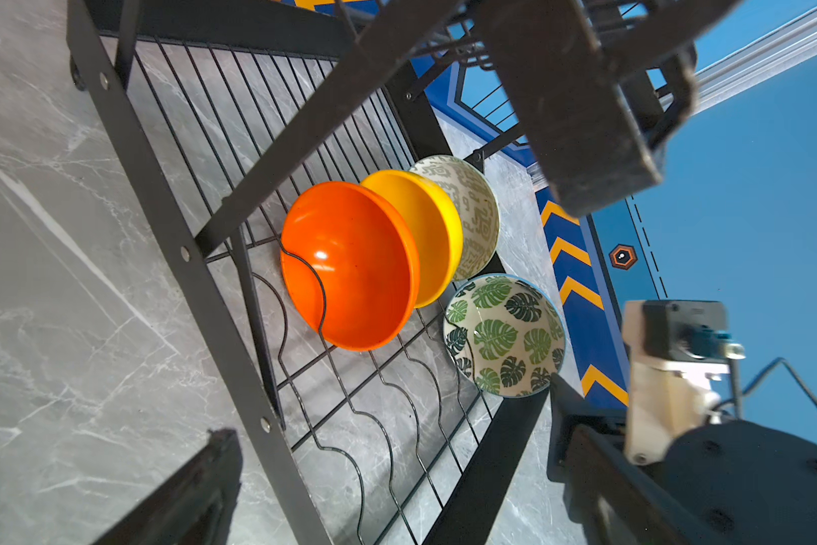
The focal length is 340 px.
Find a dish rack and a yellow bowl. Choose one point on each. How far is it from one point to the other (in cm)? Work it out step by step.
Dish rack: at (254, 98), depth ≈ 29.7 cm
Yellow bowl: at (418, 199), depth ≈ 25.4 cm
Gap in the image plane ≈ 16.8 cm
Depth gap = 29.7 - 25.4 = 4.3 cm
Straight-line distance = √(gap in the image plane² + depth gap²) = √(16.8² + 4.3²) = 17.3 cm
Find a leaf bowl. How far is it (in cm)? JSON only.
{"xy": [502, 320], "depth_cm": 38.4}
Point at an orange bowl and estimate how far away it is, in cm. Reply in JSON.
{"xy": [344, 228], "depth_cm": 25.0}
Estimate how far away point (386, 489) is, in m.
0.280
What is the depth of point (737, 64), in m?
0.534
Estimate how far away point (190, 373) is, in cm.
21.4
